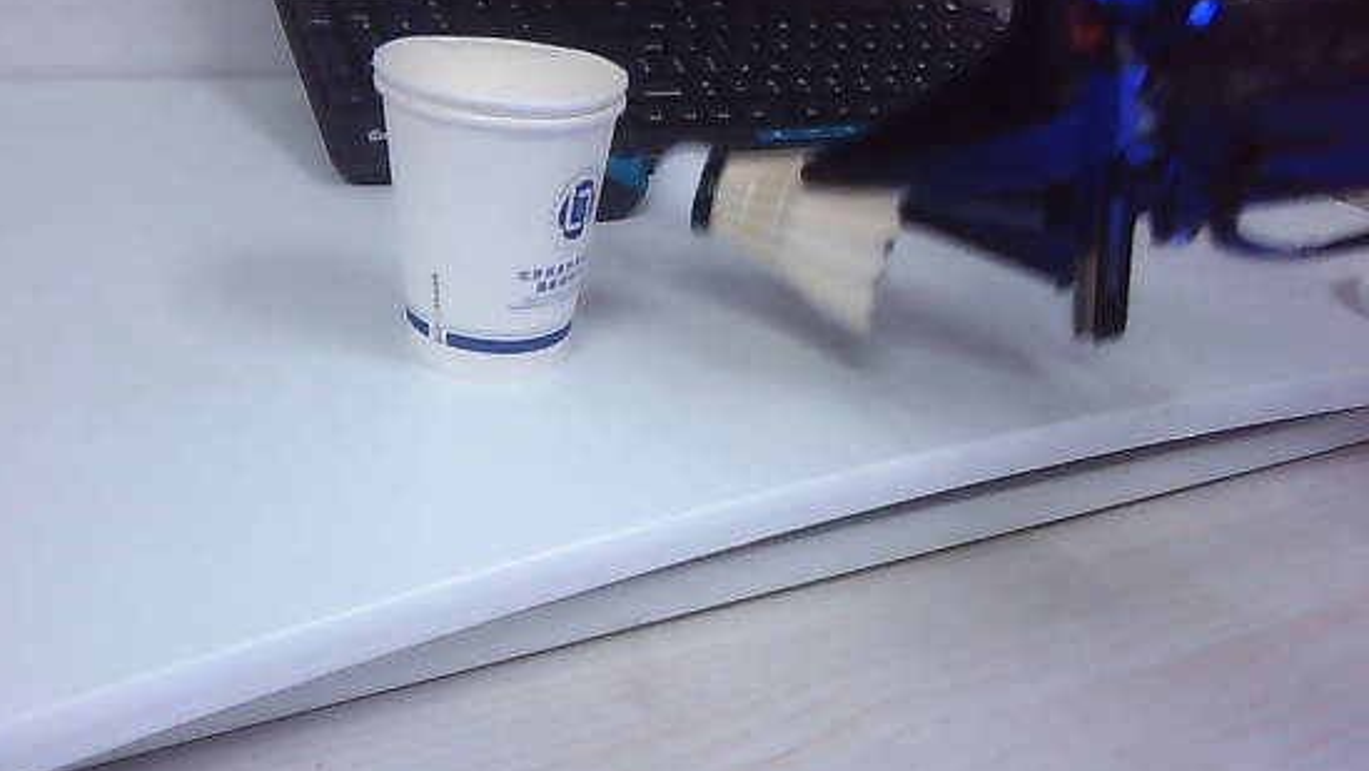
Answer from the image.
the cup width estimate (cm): 5.9
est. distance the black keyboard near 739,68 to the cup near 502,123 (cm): 30.9
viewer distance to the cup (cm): 30.5
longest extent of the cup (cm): 10.0
